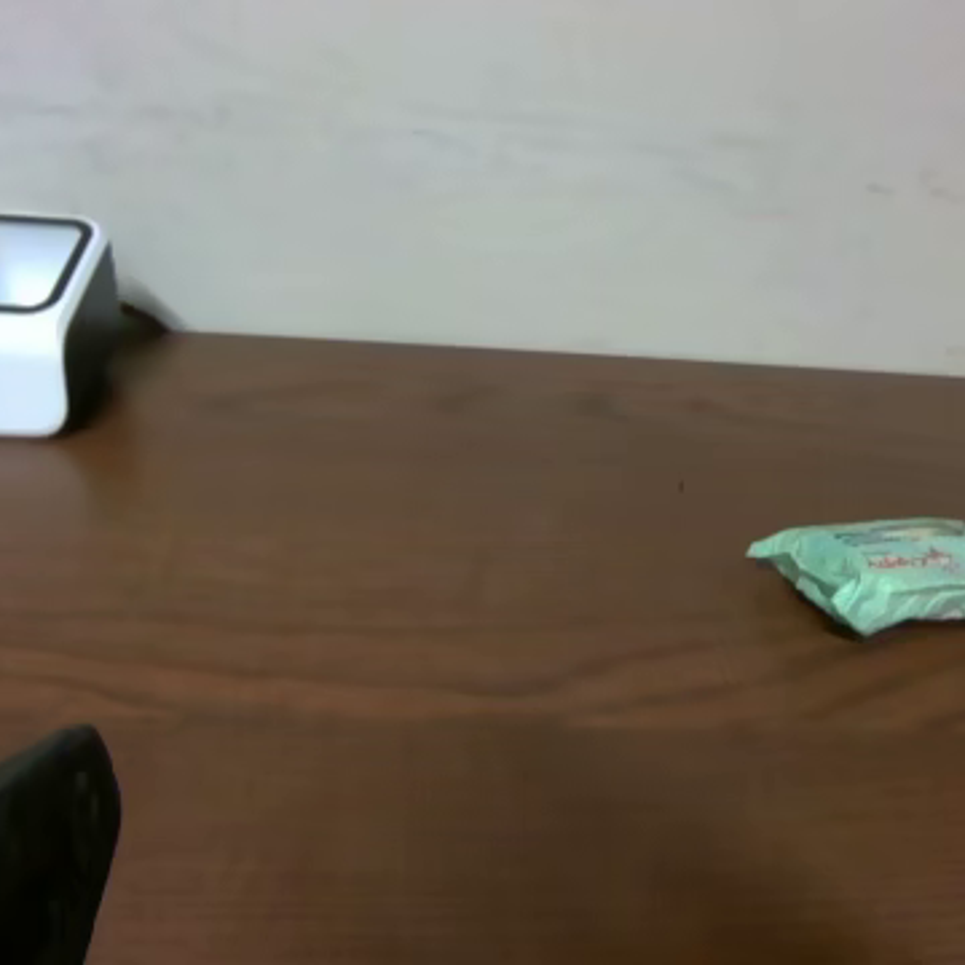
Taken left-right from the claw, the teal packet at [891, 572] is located 14.8 centimetres to the right.
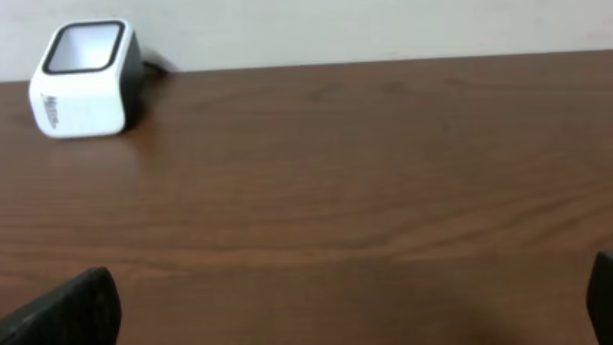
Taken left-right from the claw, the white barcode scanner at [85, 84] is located 24.4 centimetres to the left.
